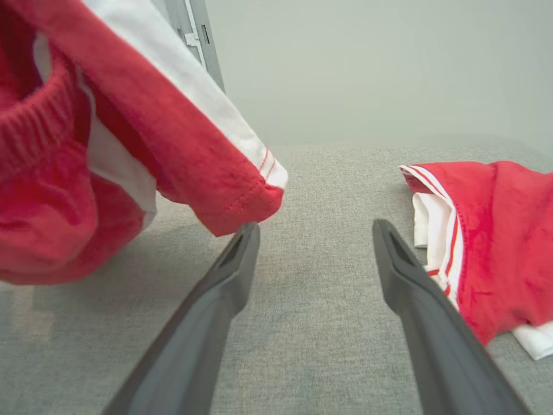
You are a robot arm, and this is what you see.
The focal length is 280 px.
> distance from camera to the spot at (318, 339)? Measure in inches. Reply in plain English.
The camera sees the spot at (318, 339) at a depth of 6.6 inches.
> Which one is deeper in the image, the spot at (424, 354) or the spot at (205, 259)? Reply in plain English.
Looking at the spot at (205, 259) and the spot at (424, 354), the one further back is the spot at (205, 259).
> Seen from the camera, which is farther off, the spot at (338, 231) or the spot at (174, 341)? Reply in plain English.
Ranking the spot at (338, 231) and the spot at (174, 341) by depth, the farther comes out as the spot at (338, 231).
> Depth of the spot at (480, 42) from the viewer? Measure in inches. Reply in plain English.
The spot at (480, 42) appears at a camera distance of 21.9 inches.
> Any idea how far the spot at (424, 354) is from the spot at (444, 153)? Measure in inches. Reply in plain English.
A straight line from the spot at (424, 354) to the spot at (444, 153) would be 13.1 inches long.
